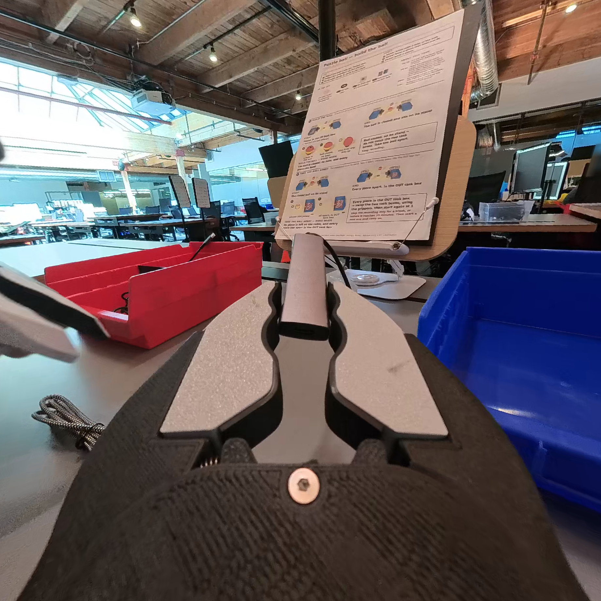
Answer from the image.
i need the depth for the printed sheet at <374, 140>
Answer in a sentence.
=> From the viewpoint of this photo, the printed sheet at <374, 140> is 47.4 cm away.
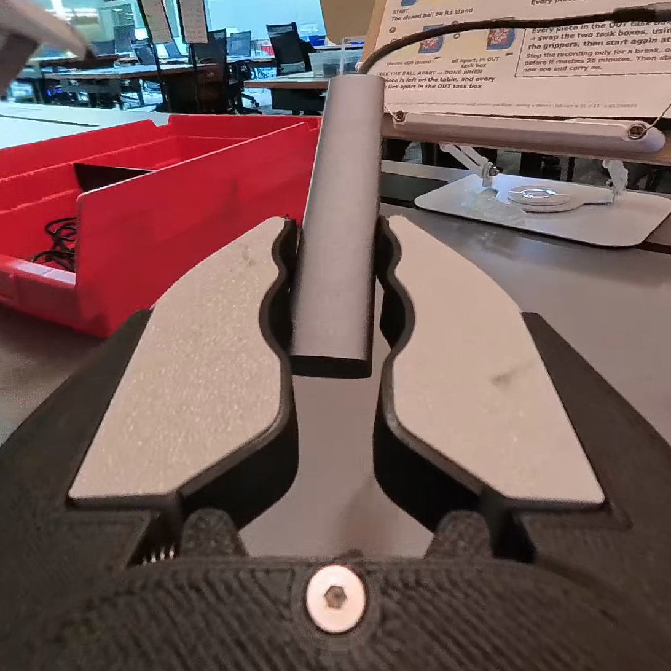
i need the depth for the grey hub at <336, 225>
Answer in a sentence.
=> From the viewpoint of this photo, the grey hub at <336, 225> is 12.9 cm away.
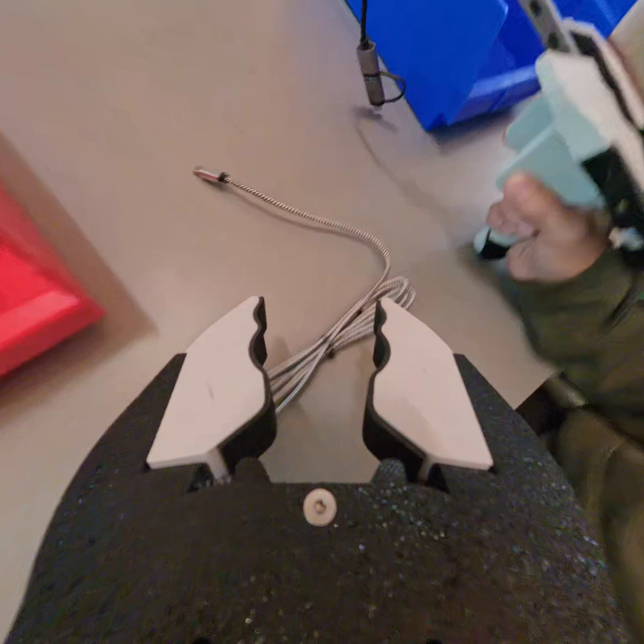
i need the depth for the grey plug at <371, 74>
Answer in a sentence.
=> From the viewpoint of this photo, the grey plug at <371, 74> is 23.7 cm away.
